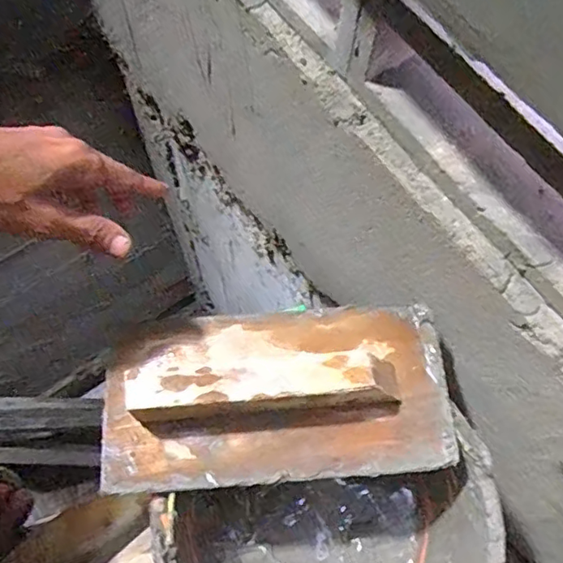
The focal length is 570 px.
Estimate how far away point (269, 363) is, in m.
0.45
